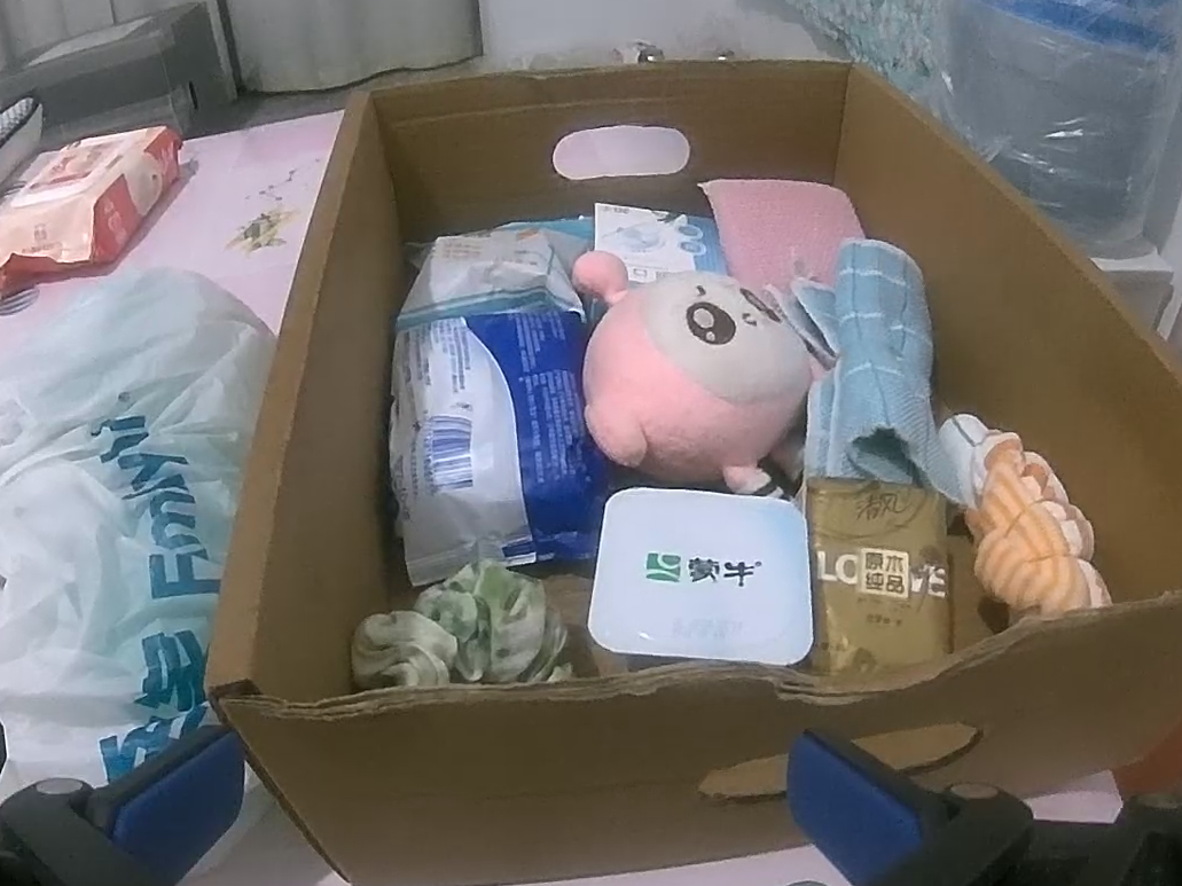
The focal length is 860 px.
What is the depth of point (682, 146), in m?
0.466
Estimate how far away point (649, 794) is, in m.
0.216
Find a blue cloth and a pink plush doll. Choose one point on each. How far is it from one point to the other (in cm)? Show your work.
Blue cloth: at (873, 423), depth ≈ 29.8 cm
Pink plush doll: at (694, 371), depth ≈ 30.0 cm
Difference in the image plane ≈ 7.1 cm
Depth difference = 30.0 − 29.8 = 0.2 cm
Straight-line distance = √(difference in the image plane² + depth difference²) = √(7.1² + 0.2²) = 7.1 cm
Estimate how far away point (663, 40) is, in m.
1.862
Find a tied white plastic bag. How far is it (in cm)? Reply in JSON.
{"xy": [63, 588], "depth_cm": 23.4}
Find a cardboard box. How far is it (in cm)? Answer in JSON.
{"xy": [477, 785], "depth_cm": 20.5}
